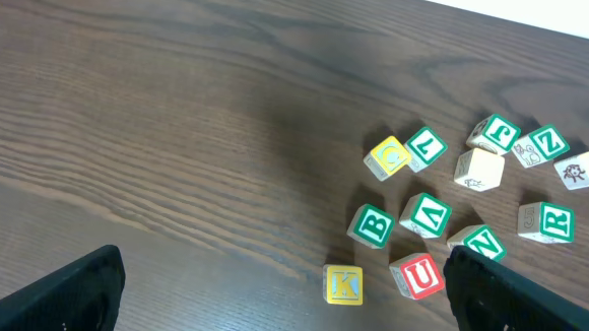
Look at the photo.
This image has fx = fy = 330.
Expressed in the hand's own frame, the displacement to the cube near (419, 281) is 0.117 metres to the right, 0.151 metres down and 0.130 metres forward.
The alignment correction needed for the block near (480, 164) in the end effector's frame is 0.187 metres to the right and 0.077 metres down.
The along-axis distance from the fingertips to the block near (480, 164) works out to 0.200 metres.
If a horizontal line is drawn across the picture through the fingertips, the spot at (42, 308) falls below it.
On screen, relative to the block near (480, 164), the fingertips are lower.
